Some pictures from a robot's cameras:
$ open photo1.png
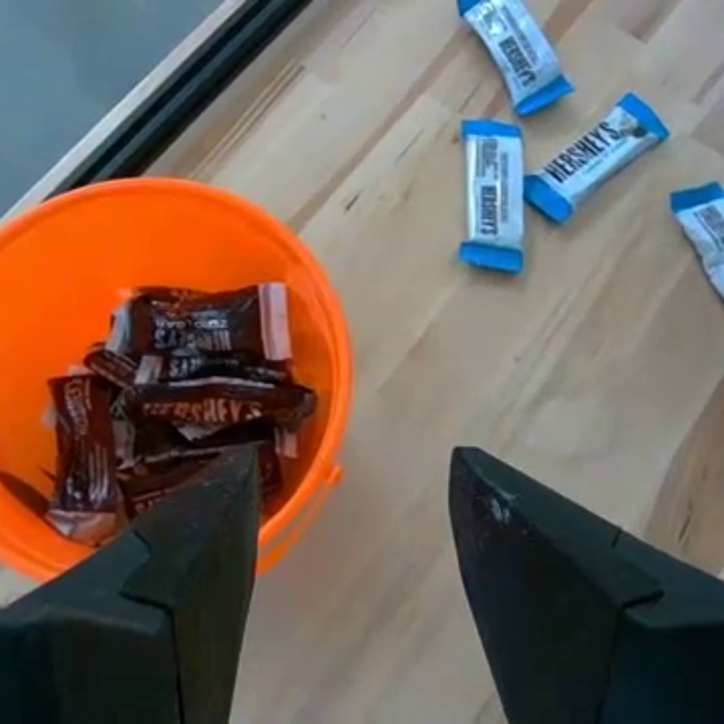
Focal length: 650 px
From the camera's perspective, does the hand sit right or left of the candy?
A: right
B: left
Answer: B
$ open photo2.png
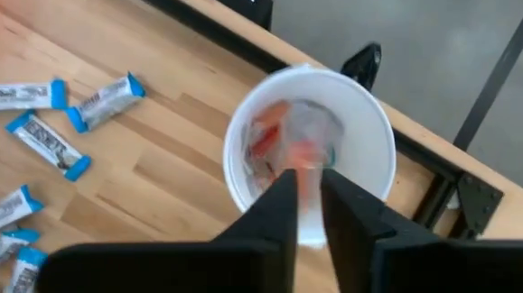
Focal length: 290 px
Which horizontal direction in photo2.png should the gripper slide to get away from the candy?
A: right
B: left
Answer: A
